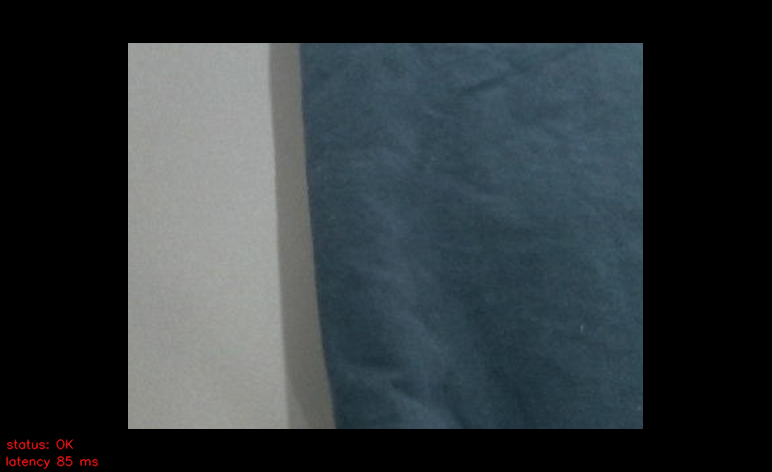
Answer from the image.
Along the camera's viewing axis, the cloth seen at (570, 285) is 177mm out.
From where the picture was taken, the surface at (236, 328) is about 164mm away.
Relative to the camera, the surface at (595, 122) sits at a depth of 202mm.
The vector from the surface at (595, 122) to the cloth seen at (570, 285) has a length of 59mm.
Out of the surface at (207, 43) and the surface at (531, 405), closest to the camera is the surface at (531, 405).
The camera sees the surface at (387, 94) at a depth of 186mm.
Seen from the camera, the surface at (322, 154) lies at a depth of 178mm.
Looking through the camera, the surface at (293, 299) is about 171mm away.
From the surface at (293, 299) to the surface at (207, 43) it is 83mm.
